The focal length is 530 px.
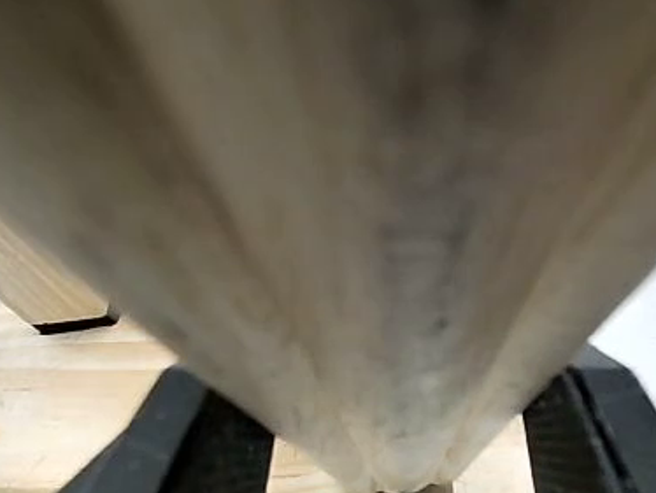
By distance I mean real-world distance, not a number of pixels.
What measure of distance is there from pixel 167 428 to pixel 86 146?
37mm

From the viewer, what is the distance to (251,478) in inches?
3.02

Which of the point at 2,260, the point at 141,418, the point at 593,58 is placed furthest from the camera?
the point at 2,260

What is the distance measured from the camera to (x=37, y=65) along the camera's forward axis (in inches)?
1.46

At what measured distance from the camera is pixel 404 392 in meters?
0.07

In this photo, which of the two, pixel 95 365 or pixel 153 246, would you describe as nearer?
pixel 153 246

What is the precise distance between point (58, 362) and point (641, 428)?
0.669 feet

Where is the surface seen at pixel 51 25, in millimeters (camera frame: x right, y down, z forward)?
(-17, -13, 36)

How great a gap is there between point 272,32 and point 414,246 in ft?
0.07

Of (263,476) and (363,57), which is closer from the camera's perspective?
(363,57)

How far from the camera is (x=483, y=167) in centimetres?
4.0

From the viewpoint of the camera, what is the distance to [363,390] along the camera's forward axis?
0.223 feet

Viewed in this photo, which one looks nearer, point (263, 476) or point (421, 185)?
point (421, 185)

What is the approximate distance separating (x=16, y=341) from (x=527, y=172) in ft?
0.74

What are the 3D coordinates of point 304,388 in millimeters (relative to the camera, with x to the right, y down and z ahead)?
(-3, 19, 69)

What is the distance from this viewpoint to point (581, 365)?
0.07 metres

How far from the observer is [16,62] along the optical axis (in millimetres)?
37

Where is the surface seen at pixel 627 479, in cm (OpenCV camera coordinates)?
(3.3, 2.6, 5.3)

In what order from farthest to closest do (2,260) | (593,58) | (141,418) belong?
(2,260), (141,418), (593,58)

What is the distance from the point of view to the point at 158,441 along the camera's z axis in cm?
6.3

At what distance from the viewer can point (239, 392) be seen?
2.71 inches
